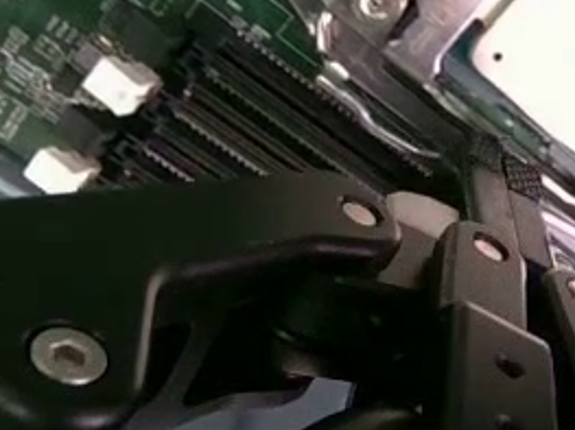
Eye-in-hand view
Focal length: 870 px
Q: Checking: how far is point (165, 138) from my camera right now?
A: About 0.160 m.
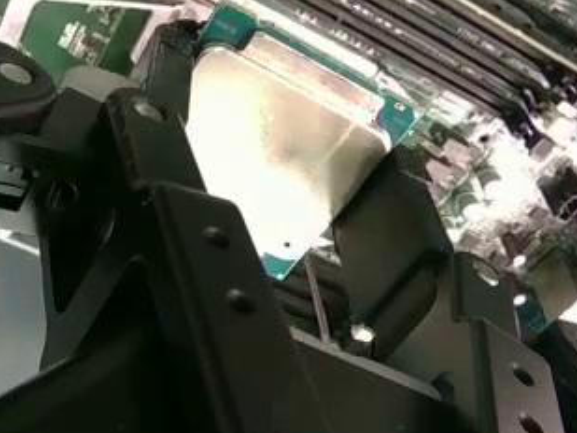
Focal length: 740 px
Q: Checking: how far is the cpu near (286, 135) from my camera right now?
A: About 0.147 m.
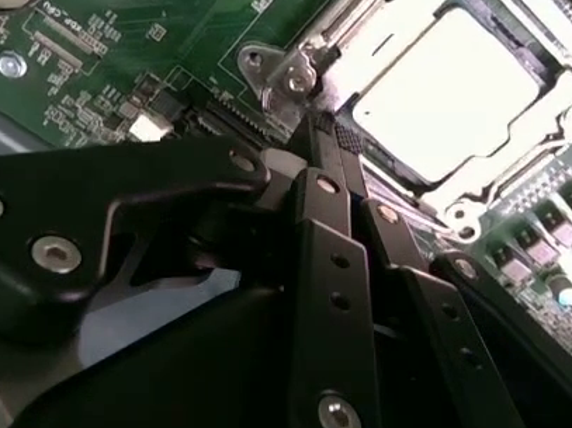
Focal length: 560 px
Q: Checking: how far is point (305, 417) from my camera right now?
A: About 0.064 m.
